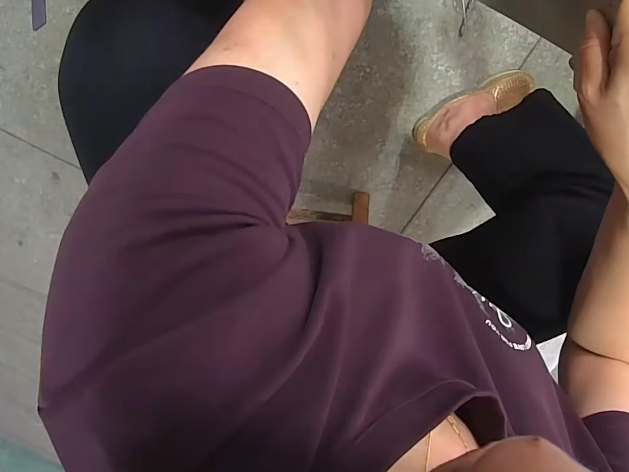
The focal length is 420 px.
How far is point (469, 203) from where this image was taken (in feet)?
2.791

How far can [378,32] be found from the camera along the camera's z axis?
2.079ft

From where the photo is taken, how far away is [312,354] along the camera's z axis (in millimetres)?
161

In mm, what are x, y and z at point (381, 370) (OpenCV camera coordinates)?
(29, 62, 183)

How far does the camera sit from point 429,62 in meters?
0.659

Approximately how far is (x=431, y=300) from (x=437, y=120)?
49.7 centimetres

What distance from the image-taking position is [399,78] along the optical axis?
68.4 centimetres

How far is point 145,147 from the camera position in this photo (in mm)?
159

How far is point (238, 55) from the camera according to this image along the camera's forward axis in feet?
0.610

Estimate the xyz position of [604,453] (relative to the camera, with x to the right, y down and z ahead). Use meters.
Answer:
(0.196, 0.166, 0.218)

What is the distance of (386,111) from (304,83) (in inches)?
22.21

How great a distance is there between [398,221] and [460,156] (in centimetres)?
31.5

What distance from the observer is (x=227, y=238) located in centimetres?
14.8

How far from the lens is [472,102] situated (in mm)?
639

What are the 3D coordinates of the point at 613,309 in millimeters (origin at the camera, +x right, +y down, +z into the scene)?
(227, 63, 261)
